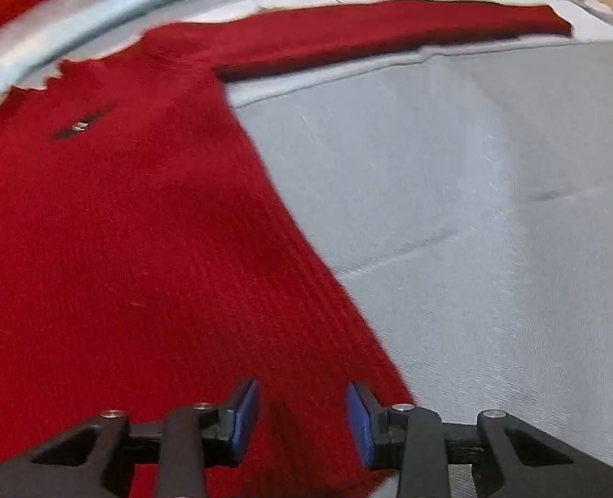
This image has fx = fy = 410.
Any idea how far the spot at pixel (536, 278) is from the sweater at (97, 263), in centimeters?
My estimate is 27.0 cm.

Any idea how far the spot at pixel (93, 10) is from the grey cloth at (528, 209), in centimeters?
My estimate is 83.3 cm.

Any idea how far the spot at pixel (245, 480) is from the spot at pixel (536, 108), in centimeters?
My estimate is 33.8 cm.

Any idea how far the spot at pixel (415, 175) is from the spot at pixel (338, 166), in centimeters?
My estimate is 5.3 cm.

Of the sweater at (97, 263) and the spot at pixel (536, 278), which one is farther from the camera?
My answer is the sweater at (97, 263).

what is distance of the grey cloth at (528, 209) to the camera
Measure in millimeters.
That's 232 mm.

